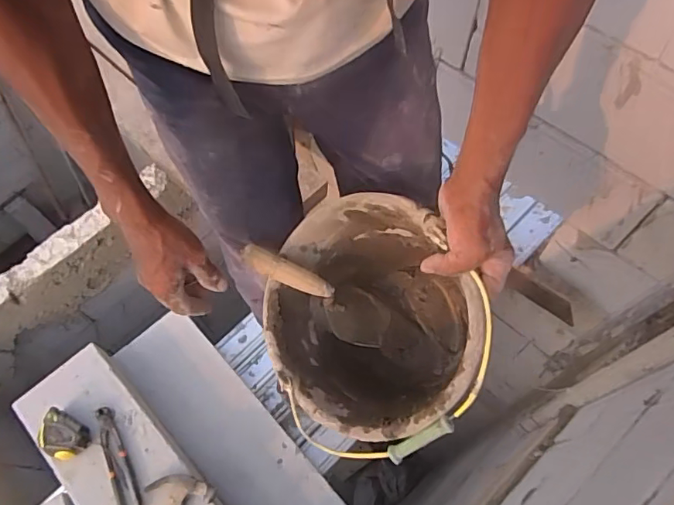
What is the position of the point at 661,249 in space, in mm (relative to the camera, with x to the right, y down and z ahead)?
(582, -2, 953)

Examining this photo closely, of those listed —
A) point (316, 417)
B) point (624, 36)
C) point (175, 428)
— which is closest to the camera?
point (316, 417)

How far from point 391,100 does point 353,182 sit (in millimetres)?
128

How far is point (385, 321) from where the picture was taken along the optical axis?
74.0 cm

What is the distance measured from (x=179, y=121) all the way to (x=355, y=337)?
0.36m

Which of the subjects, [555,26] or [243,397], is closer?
[555,26]

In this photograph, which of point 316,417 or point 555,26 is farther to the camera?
point 316,417

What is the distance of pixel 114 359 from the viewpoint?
41.50 inches

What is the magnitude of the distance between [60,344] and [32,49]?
1386 mm

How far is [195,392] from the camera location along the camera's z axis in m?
1.07

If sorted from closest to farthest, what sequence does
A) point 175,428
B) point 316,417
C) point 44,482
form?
point 316,417 → point 175,428 → point 44,482

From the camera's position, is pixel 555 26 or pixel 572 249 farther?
pixel 572 249

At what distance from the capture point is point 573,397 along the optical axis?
110.9 centimetres

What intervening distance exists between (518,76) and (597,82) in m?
0.50

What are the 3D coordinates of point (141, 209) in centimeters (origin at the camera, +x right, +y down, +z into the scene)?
(-18.8, -3.9, 49.3)

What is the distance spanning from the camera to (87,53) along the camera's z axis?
44.6cm

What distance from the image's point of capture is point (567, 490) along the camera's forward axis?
0.71 meters

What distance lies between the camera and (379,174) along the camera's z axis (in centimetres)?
70.5

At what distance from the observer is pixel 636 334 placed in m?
1.16

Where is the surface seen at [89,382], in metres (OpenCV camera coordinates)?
(-0.500, 0.264, 1.005)

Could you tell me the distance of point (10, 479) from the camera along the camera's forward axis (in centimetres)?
125.3

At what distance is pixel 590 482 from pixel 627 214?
0.52 meters
